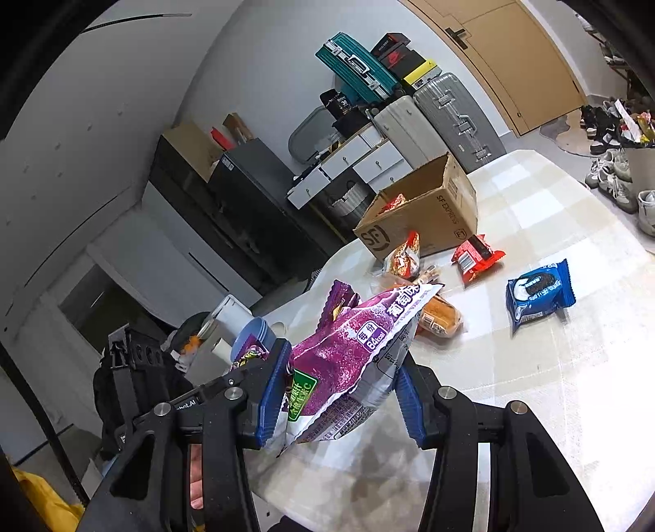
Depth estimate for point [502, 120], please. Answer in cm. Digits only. 156.8
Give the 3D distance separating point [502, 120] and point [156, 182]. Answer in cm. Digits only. 426.6
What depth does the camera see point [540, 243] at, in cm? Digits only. 23.9
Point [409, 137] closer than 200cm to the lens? yep
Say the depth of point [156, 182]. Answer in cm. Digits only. 269.1
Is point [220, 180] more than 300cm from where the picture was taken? nope
